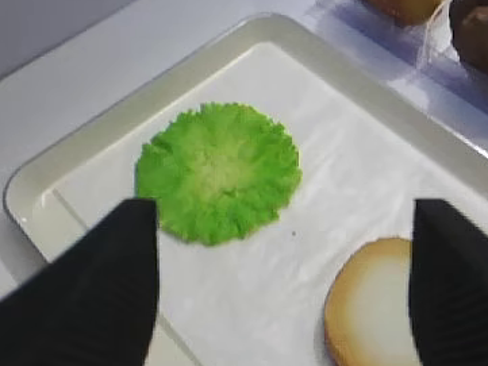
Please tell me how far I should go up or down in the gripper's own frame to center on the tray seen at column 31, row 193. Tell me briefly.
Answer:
The gripper should go 163 mm down.
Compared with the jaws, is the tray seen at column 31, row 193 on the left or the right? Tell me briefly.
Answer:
I'd say left.
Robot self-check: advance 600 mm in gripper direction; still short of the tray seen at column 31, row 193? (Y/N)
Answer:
N
